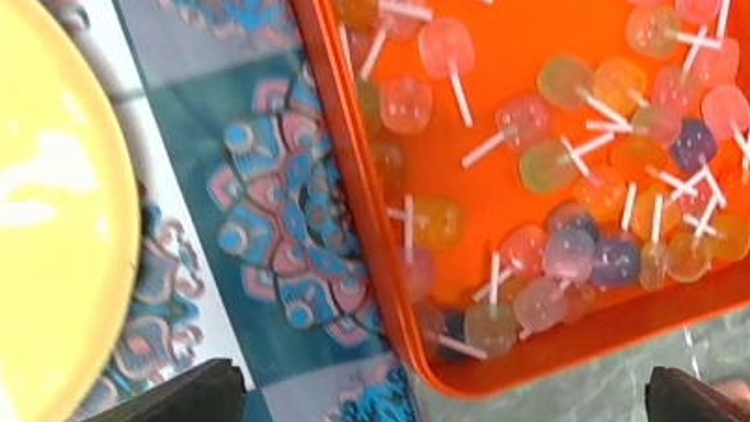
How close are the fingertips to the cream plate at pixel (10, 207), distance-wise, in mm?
My estimate: 182 millimetres.
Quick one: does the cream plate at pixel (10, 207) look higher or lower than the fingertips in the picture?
In the picture, the cream plate at pixel (10, 207) appears higher than the fingertips.
